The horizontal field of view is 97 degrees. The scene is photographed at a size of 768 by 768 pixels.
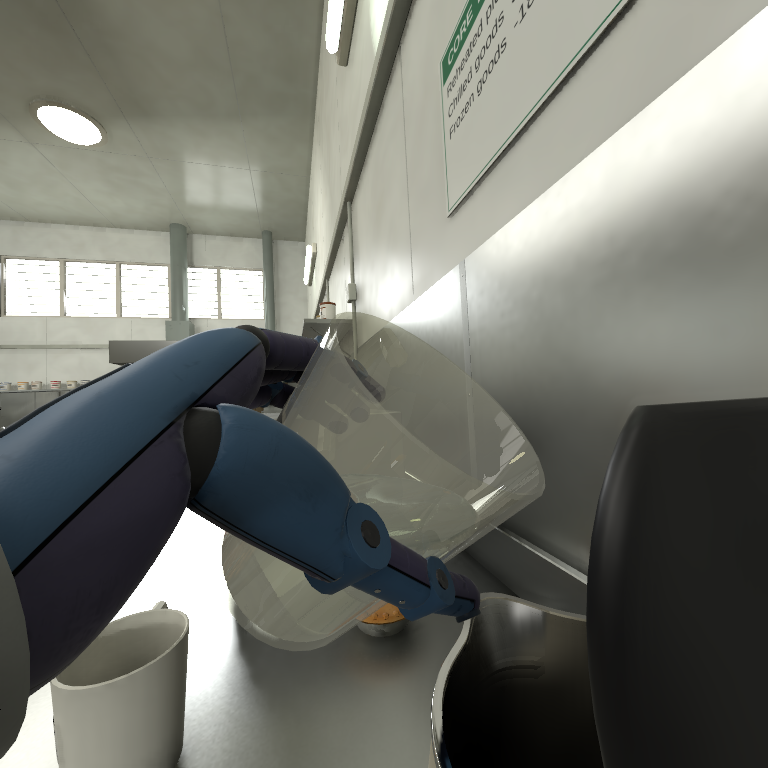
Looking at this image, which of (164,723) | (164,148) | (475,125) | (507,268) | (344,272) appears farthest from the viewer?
(164,148)

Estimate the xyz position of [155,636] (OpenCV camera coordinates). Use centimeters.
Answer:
(-23.9, 26.4, 35.3)

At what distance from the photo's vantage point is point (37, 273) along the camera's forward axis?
5.58 metres

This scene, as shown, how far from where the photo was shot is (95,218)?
5.55 m

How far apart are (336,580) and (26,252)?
325.09 inches

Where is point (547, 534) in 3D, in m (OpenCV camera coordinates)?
(0.239, 0.220, 0.493)

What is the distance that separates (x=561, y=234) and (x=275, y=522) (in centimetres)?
50.6

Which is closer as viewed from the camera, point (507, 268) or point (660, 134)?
point (660, 134)

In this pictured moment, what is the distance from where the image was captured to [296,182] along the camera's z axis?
4886 millimetres

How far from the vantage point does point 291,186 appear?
16.307 ft

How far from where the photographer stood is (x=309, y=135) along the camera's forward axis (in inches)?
158.90

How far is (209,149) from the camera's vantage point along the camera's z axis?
4.18 meters

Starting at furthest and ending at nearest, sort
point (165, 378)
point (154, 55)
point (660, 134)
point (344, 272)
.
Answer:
point (154, 55)
point (344, 272)
point (660, 134)
point (165, 378)

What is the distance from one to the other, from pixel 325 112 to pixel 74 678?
3624 millimetres

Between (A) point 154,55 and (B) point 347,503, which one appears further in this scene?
(A) point 154,55

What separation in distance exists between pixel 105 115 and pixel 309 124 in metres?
2.15

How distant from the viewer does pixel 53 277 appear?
18.632 ft

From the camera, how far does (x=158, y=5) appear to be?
2.66m

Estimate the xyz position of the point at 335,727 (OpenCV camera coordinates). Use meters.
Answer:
(-0.048, 0.339, 0.333)

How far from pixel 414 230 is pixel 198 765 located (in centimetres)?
106.1

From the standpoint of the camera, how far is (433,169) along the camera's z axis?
83.4 centimetres

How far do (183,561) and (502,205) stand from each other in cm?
93.0

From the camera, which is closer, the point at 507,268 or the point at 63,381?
the point at 507,268
